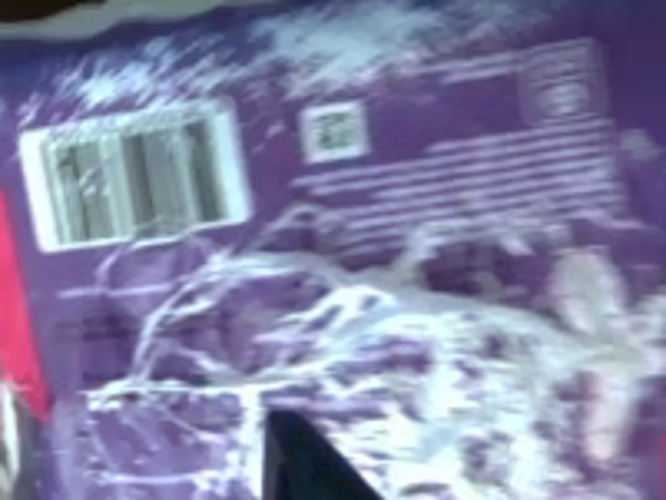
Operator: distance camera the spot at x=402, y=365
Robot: About 167 mm.
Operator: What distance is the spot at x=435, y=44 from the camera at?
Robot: About 156 mm.
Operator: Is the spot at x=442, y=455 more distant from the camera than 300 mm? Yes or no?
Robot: No.
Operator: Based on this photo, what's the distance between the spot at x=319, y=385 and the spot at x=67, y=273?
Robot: About 41 mm.
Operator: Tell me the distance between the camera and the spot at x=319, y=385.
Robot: About 165 mm.
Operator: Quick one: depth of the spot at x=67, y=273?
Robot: About 156 mm.
